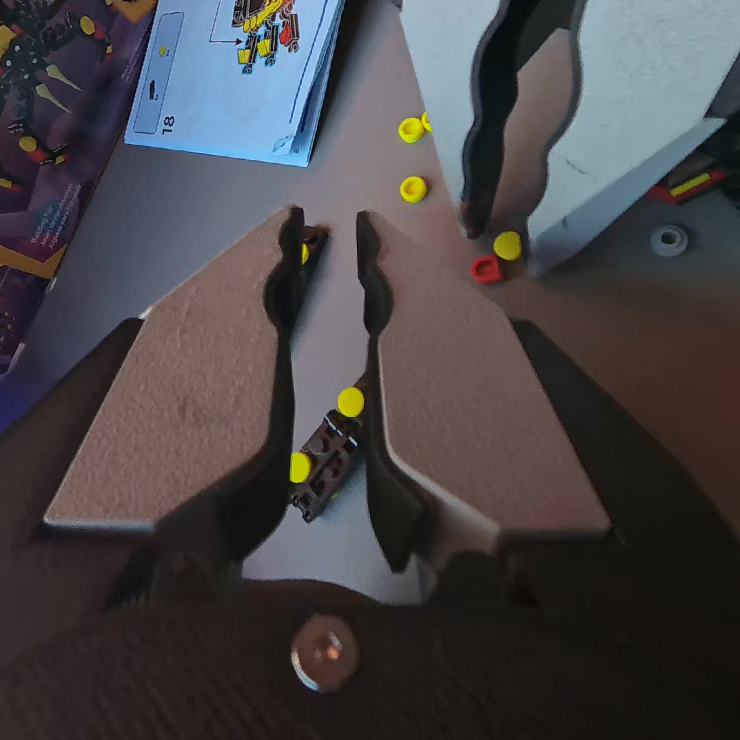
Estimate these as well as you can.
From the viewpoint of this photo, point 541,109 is 16cm away.
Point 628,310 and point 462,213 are 5cm apart.
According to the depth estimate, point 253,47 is 19cm from the camera.
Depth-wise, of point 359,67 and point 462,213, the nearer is point 462,213.
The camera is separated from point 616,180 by 11cm.
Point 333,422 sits 16cm from the camera.
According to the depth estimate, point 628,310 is 14cm from the camera.
